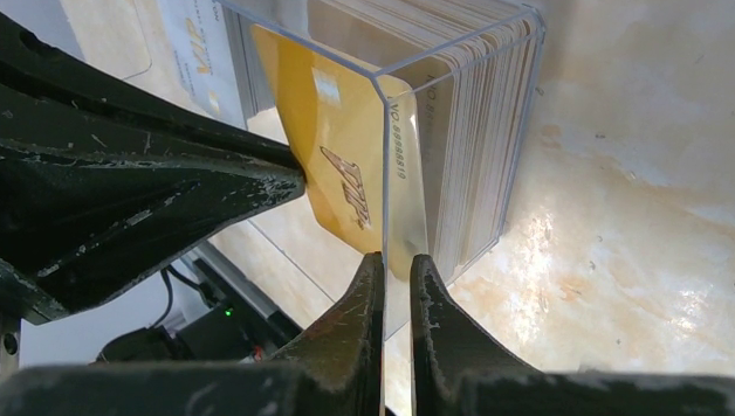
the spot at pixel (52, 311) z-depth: 6.0 inches.
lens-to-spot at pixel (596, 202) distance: 5.9 inches.
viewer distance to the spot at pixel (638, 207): 5.4 inches.
